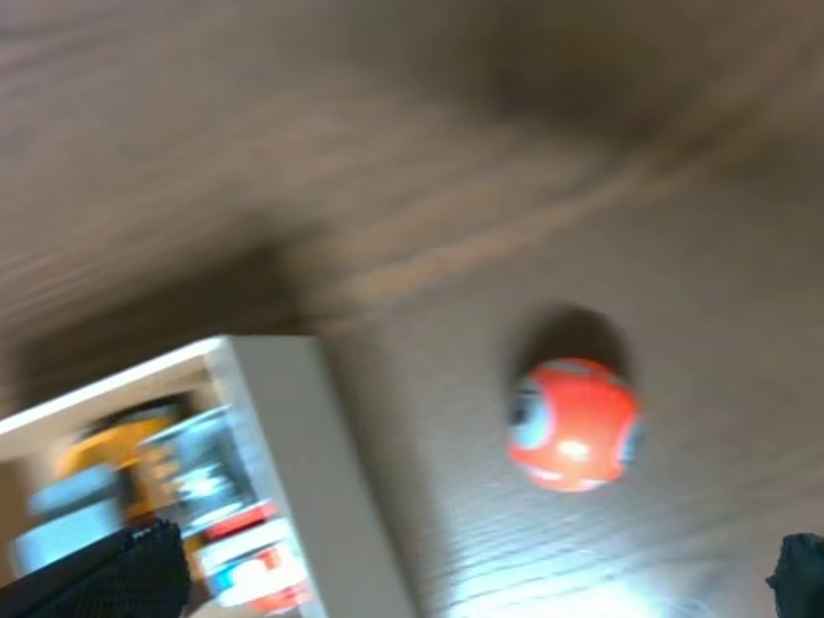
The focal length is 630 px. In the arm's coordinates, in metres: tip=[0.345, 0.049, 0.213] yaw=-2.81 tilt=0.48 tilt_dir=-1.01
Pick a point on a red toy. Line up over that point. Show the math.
Red toy: at (578, 407)
Going straight down, the gripper lands at: (524, 443)
Error right in the image ≈ 0.022 m
Error up in the image ≈ 0.016 m
Image right, in the arm's axes = (cos(yaw), sin(yaw)) = (cos(-2.81), sin(-2.81)) = (-0.946, -0.326)
Image up, in the arm's axes = (-sin(yaw), cos(yaw)) = (0.326, -0.946)
Move = error right * image right + error up * image up = 0.022 * (-0.946, -0.326) + 0.016 * (0.326, -0.946) = (-0.016, -0.022) m
New position = tip + move = (0.345, 0.049) + (-0.016, -0.022) = (0.329, 0.027) m
Distance to move = sqrt((-0.016)^2 + (-0.022)^2) = 0.027 m
Lined up before moving (within 0.02 m)? 0.027 >= 0.02, so no
